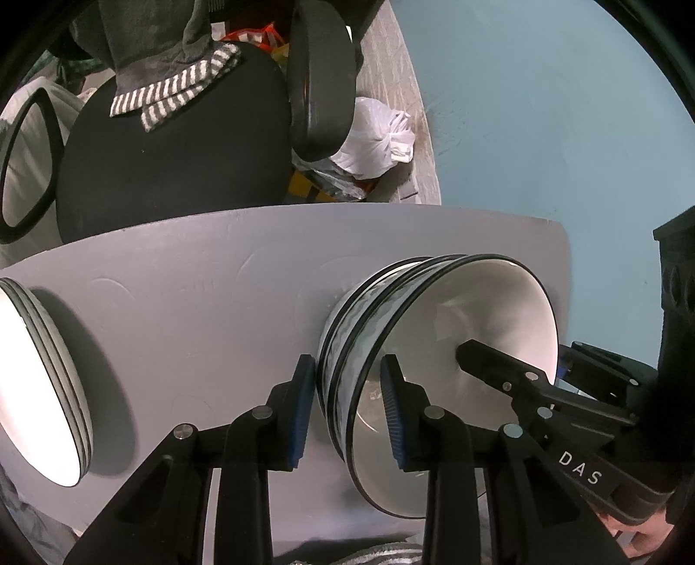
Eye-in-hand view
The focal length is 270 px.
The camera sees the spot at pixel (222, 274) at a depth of 14.4 cm.
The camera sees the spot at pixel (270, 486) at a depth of 16.6 cm.
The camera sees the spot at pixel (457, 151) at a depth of 41.5 cm.
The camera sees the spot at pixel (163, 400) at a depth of 13.9 cm.
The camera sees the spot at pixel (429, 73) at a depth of 40.4 cm.
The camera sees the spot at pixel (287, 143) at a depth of 34.8 cm.
